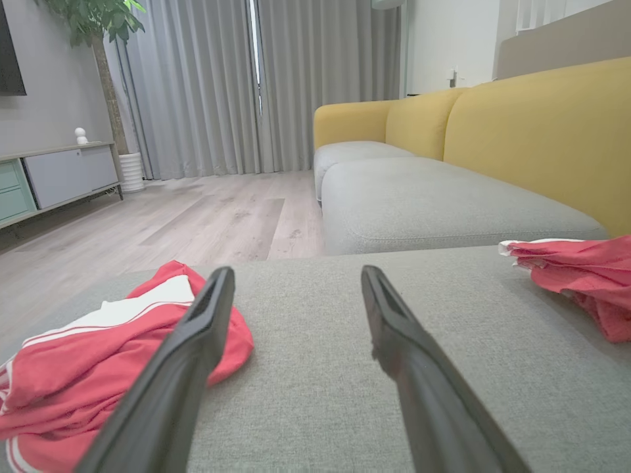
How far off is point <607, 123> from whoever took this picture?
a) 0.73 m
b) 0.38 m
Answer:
a)
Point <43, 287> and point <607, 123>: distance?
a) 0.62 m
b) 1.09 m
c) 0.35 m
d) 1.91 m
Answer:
d)
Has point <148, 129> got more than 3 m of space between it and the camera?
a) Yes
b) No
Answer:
a)
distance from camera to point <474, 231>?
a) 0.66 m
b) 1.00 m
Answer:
a)
